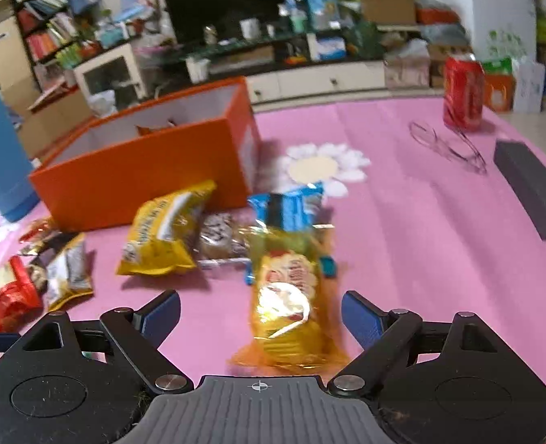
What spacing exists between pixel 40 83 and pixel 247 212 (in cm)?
255.9

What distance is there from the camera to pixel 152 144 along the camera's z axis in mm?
272

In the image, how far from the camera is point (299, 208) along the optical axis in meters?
0.256

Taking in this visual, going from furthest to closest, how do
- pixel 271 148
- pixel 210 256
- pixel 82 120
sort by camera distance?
pixel 82 120 > pixel 271 148 > pixel 210 256

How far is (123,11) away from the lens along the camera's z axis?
1621 millimetres

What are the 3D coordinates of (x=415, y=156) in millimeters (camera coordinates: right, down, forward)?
(177, -81, 342)

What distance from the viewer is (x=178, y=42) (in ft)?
5.247

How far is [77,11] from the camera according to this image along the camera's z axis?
1399mm

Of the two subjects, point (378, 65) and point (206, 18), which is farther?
point (206, 18)

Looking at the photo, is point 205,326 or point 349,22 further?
point 349,22

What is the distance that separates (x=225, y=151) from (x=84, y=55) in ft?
6.370

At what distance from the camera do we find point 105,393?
4.8 centimetres

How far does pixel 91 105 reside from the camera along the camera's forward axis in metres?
1.542

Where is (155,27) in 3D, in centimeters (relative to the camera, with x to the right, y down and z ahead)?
(-77.9, -131.6, 161.9)

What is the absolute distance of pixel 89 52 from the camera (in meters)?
1.439

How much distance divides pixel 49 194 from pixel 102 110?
5.378ft

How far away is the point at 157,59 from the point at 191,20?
33.1 centimetres

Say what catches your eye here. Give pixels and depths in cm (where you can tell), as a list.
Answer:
- red can (462, 90): 33.3 cm
- dark grey block (537, 187)
- gold-orange packet (290, 302): 17.0 cm
